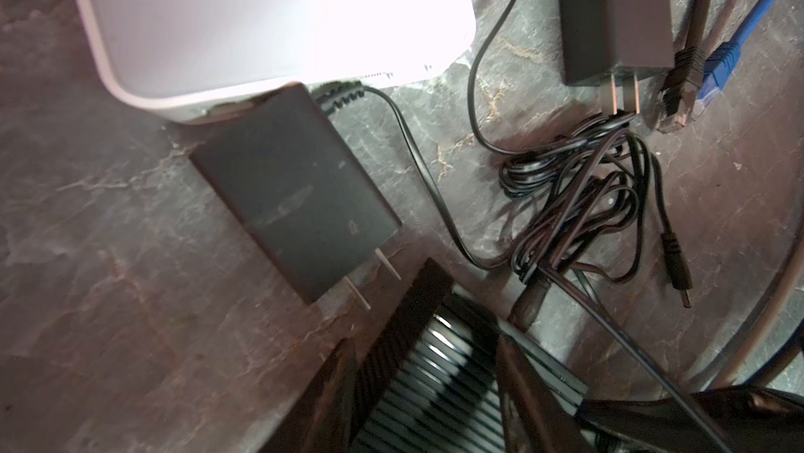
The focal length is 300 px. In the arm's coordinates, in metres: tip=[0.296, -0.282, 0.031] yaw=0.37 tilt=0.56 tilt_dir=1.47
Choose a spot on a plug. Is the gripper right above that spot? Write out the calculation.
Plug: pixel (675, 259)
Going straight down, the gripper lands at: (423, 357)
Gap right in the image ≈ 0.137 m
Gap up in the image ≈ 0.016 m
Image right, in the arm's axes = (cos(yaw), sin(yaw)) = (cos(0.37), sin(0.37)) = (0.932, 0.362)
Image up, in the arm's axes = (-sin(yaw), cos(yaw)) = (-0.362, 0.932)
Move = gap right × image right + gap up × image up = 0.137 × (0.932, 0.362) + 0.016 × (-0.362, 0.932) = (0.122, 0.065) m
Goal = tip + move = (0.296, -0.282) + (0.122, 0.065) = (0.418, -0.217) m
Distance to move = √(0.122² + 0.065²) = 0.138 m
Lined up (within 0.02 m)? 0.138 ≥ 0.02, so no
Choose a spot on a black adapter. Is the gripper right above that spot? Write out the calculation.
Black adapter: pixel (282, 168)
Going straight down, the gripper lands at: (423, 357)
Gap right in the image ≈ -0.040 m
Gap up in the image ≈ 0.054 m
Image right, in the arm's axes = (cos(yaw), sin(yaw)) = (cos(0.37), sin(0.37)) = (0.932, 0.362)
Image up, in the arm's axes = (-sin(yaw), cos(yaw)) = (-0.362, 0.932)
Move = gap right × image right + gap up × image up = -0.040 × (0.932, 0.362) + 0.054 × (-0.362, 0.932) = (-0.057, 0.036) m
Goal = tip + move = (0.296, -0.282) + (-0.057, 0.036) = (0.239, -0.246) m
Distance to move = √((-0.057)² + 0.036²) = 0.067 m
Lined up (within 0.02 m)? 0.067 ≥ 0.02, so no
